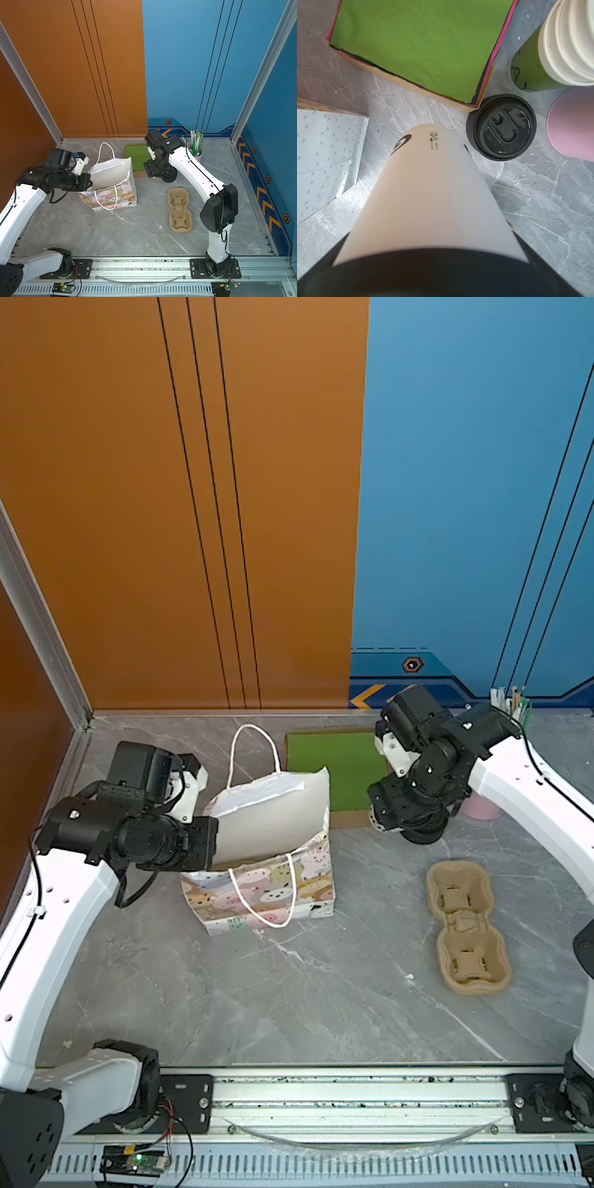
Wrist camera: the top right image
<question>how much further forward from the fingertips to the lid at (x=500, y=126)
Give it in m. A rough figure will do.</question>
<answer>0.15 m</answer>
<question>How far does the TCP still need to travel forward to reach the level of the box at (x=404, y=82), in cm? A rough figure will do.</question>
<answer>17 cm</answer>
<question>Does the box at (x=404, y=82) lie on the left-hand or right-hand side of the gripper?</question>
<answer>left</answer>
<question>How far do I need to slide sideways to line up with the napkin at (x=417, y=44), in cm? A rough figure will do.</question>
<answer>left by 2 cm</answer>
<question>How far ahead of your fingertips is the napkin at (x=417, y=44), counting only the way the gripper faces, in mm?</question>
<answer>195 mm</answer>
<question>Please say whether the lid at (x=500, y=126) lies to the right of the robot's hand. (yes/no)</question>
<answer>yes</answer>
